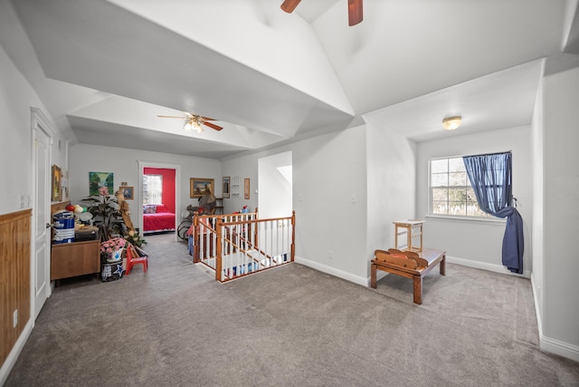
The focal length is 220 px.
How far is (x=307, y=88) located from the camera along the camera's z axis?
8.17 ft

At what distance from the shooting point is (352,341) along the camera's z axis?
2.04 metres

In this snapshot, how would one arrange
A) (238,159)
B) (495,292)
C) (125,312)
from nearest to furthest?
(125,312)
(495,292)
(238,159)

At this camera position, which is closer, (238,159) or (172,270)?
(172,270)

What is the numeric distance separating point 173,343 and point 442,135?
5172 millimetres

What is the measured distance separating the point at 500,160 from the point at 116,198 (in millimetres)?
8179

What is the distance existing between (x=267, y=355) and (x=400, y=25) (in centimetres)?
321

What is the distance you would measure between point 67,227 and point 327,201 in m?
3.97

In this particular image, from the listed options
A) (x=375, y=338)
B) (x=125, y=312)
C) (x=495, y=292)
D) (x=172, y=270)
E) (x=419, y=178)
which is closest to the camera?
(x=375, y=338)

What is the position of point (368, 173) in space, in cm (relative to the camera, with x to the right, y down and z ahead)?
(117, -30, 328)

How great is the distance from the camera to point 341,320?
237 centimetres

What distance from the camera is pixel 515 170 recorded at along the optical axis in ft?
11.8

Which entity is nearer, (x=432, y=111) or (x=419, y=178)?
(x=432, y=111)

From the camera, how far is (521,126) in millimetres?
3539

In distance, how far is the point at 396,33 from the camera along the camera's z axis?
7.12 feet

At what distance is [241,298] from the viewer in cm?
283

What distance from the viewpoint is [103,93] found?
336cm

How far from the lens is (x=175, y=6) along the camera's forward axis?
60.1 inches

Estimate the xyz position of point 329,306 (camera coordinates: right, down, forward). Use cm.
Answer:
(48, 136, 265)

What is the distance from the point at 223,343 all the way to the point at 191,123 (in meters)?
3.61

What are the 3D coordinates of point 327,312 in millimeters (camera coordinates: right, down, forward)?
(430, 1357, 2529)

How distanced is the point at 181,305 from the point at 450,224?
15.7ft
